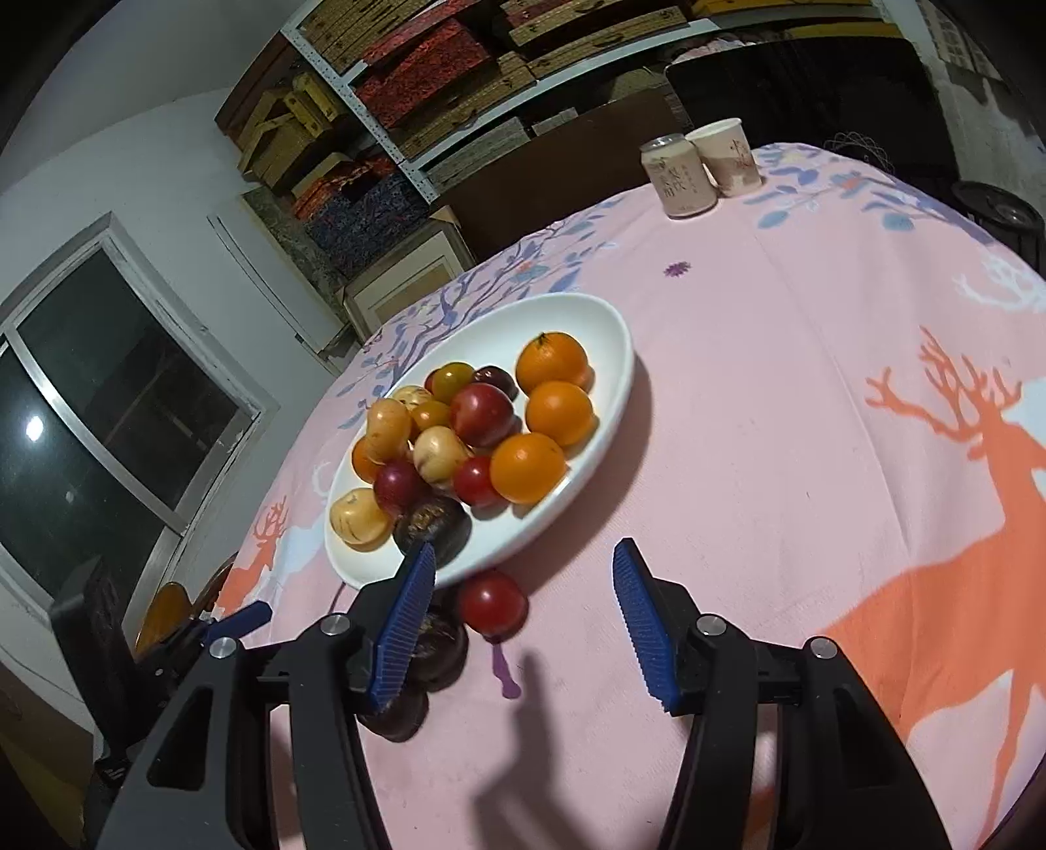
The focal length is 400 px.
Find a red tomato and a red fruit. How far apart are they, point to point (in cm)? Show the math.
Red tomato: pixel (491, 603), depth: about 16.5 cm
Red fruit: pixel (481, 411), depth: about 23.9 cm
Offset across the image: about 9.0 cm
Depth offset = 23.9 - 16.5 = 7.4 cm
Distance = sqrt(offset across the image^2 + depth offset^2) = sqrt(9.0^2 + 7.4^2) = 11.7 cm
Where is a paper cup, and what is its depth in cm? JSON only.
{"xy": [720, 142], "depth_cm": 29.7}
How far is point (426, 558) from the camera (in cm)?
11.2
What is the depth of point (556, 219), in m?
1.184
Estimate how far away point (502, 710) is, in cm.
14.8
